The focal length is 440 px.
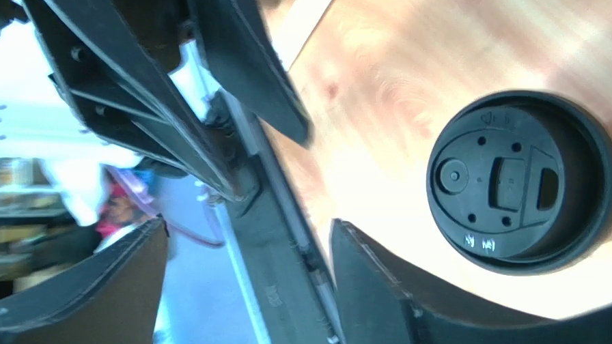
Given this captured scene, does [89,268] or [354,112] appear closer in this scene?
[89,268]

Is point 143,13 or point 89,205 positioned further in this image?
point 89,205

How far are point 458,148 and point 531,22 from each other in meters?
0.139

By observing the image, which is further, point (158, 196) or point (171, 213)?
point (158, 196)

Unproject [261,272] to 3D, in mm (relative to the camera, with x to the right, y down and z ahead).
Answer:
(-59, 130, 565)

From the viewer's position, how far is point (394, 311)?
0.084m

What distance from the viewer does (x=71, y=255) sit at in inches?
142.27

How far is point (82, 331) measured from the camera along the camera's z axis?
0.237 feet

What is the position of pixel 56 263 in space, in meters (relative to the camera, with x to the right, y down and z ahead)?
(-2.169, 0.795, 3.571)

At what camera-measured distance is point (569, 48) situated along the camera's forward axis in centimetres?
29.7

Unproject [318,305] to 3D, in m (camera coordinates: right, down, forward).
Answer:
(0.012, 0.144, 0.479)

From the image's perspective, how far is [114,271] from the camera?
9.1cm

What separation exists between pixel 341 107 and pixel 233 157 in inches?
8.81

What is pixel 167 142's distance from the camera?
176mm

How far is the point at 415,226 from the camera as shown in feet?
1.257

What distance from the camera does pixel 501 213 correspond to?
21.4 centimetres

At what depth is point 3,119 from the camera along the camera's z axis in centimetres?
42.3

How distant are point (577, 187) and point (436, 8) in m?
0.229

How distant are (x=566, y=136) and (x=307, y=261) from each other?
340 millimetres

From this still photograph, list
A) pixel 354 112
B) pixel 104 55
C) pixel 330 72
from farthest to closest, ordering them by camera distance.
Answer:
1. pixel 330 72
2. pixel 354 112
3. pixel 104 55

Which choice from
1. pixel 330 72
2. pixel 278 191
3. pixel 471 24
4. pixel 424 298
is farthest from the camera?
pixel 278 191

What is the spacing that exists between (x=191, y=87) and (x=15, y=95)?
1.030 feet

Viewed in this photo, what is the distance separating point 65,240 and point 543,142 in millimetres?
4133
